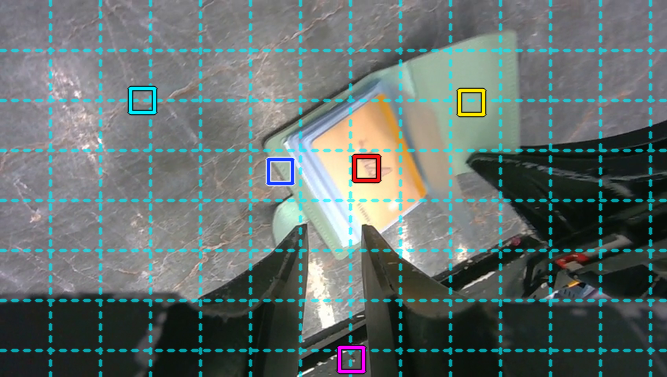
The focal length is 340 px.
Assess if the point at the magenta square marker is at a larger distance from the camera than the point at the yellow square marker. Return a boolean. True
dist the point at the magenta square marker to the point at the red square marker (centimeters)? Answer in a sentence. The distance is about 18.7 centimetres.
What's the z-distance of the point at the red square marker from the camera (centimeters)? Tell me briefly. Approximately 22.3 centimetres.
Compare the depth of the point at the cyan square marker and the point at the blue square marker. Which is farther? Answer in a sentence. The more distant is the point at the blue square marker.
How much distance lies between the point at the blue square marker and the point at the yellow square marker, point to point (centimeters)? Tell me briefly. Close to 12.8 centimetres.
